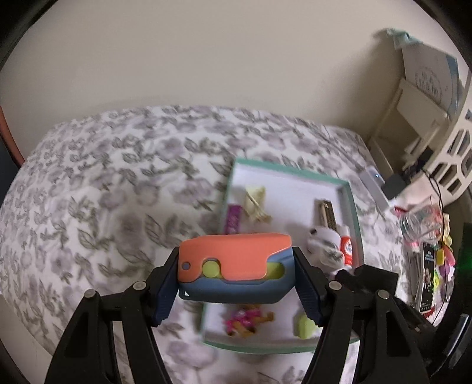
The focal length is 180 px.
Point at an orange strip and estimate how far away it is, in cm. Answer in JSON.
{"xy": [241, 255], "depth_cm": 10.1}
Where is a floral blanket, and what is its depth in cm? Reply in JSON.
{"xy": [114, 188], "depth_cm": 29.7}
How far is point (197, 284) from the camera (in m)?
0.09
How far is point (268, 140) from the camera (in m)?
0.40
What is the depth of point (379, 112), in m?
0.42
